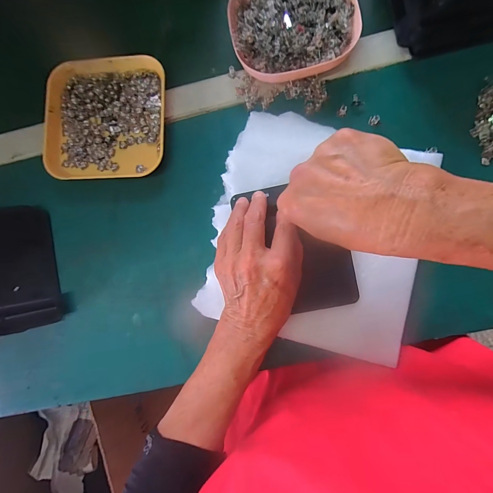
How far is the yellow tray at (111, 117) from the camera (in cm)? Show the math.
Edges: (103, 58), (103, 179)
Actual size ~ 14.5 cm
Apparent size = 179 - 58 = 121 px
Focal length ~ 290 px
Depth = focal length * actual size / apparent size = 290 * 14.5 / 121 = 34.8 cm
